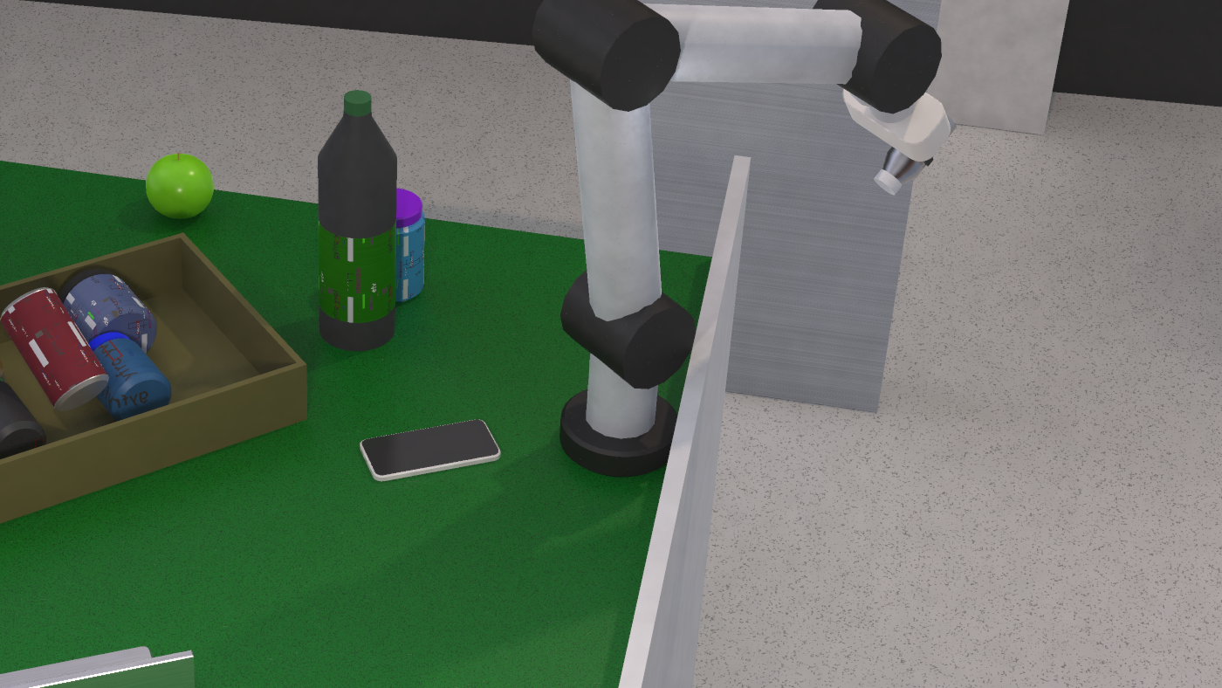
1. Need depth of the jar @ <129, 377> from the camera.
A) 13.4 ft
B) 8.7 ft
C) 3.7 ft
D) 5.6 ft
B
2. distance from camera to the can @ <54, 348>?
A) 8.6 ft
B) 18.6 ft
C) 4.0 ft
A
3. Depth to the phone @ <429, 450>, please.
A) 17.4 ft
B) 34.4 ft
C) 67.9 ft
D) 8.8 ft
D
